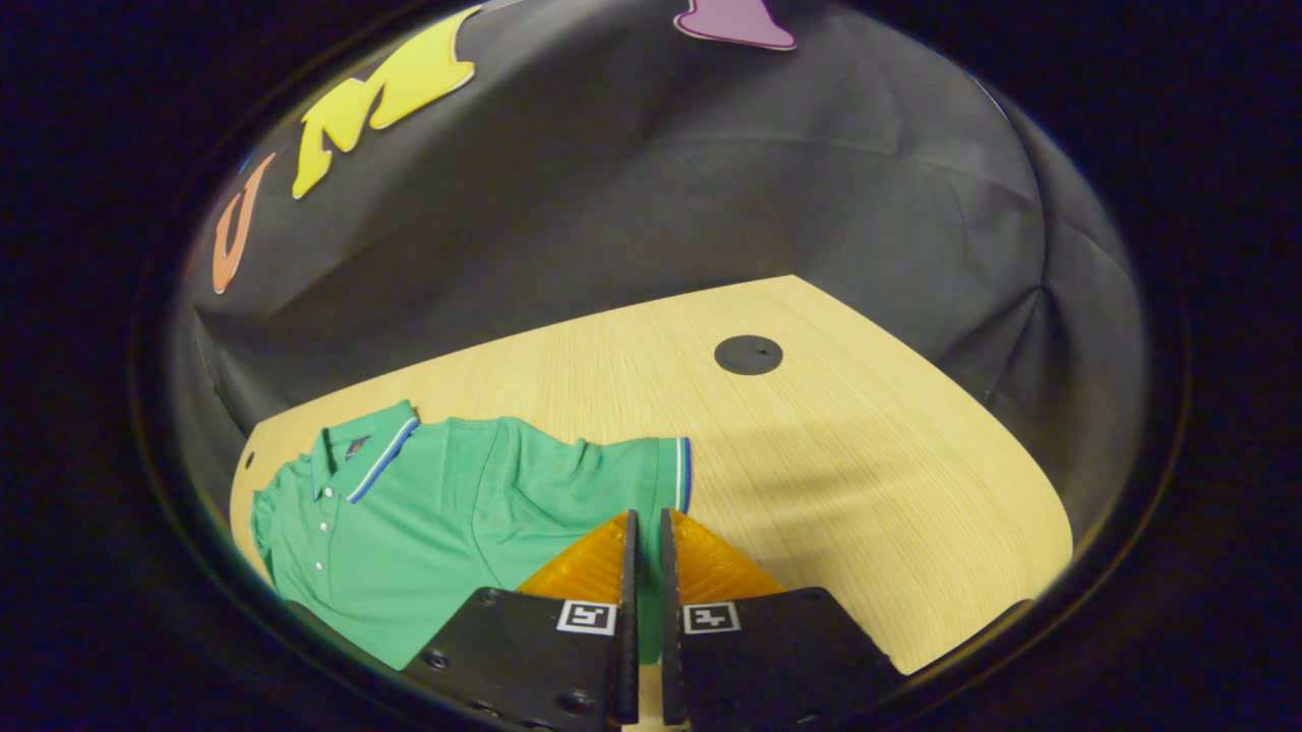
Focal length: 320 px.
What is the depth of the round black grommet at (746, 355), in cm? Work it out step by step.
True size ≈ 6.1 cm
Edge pixels: (714, 355), (782, 355)
Size in pixels = 782 − 714 = 68 px
Distance from the camera = focal length × true size ÷ size in pixels = 320 × 6.1 ÷ 68 = 28.7 cm
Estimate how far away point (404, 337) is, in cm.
35.0
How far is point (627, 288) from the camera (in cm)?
36.5
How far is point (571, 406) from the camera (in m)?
0.255
